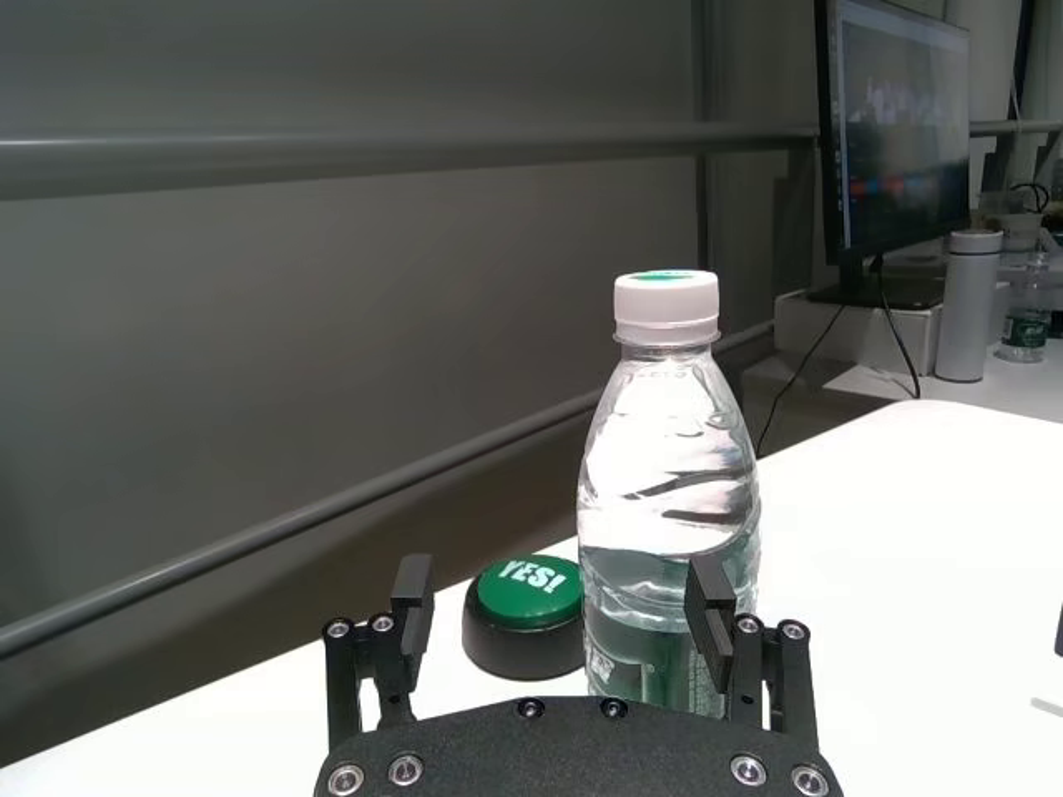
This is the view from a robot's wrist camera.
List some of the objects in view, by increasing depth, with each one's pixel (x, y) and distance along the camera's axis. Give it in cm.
clear plastic water bottle: [668, 474], 18.8 cm
green button: [532, 591], 36.4 cm
white thermos bottle: [974, 261], 92.1 cm
black computer monitor: [894, 97], 96.9 cm
clear plastic water bottle: [1028, 316], 102.9 cm
white box: [862, 336], 107.3 cm

